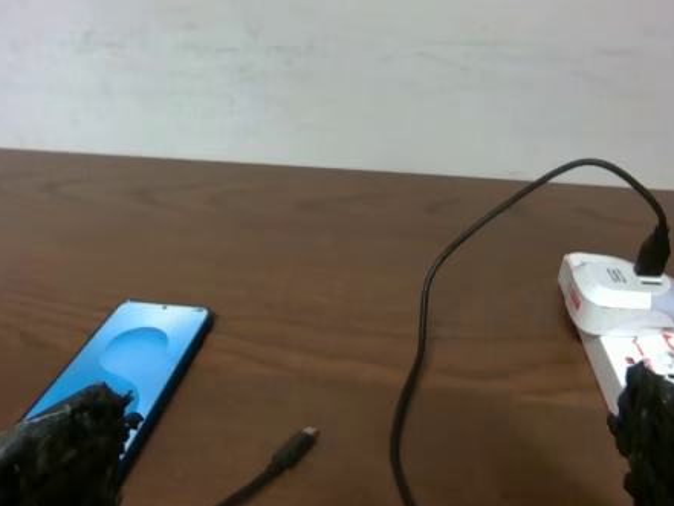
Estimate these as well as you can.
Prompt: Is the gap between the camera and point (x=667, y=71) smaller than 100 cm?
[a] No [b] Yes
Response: [b]

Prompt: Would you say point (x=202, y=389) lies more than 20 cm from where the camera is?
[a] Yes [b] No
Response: [a]

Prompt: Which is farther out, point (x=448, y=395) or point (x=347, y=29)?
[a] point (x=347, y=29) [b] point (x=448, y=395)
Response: [a]

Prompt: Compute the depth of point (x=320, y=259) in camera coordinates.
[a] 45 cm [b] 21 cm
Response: [a]

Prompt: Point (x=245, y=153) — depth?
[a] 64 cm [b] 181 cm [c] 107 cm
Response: [a]

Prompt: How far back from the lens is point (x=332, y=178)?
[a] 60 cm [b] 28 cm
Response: [a]

